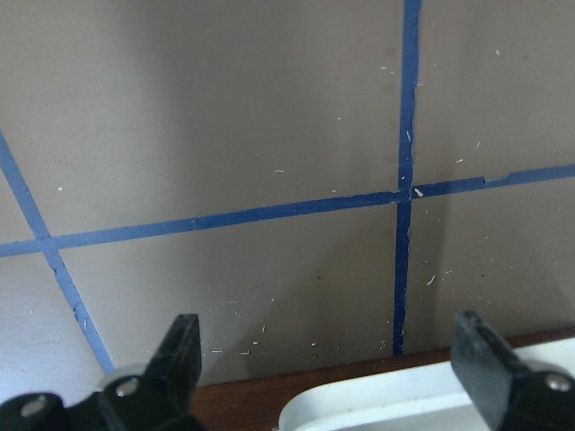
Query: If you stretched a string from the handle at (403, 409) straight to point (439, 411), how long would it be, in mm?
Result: 18
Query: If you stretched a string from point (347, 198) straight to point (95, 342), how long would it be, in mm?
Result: 223
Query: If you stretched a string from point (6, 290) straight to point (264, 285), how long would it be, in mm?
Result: 180
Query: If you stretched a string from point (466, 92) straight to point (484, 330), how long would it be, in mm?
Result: 171
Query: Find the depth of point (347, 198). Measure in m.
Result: 0.280
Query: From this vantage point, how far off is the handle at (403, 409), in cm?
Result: 20.4
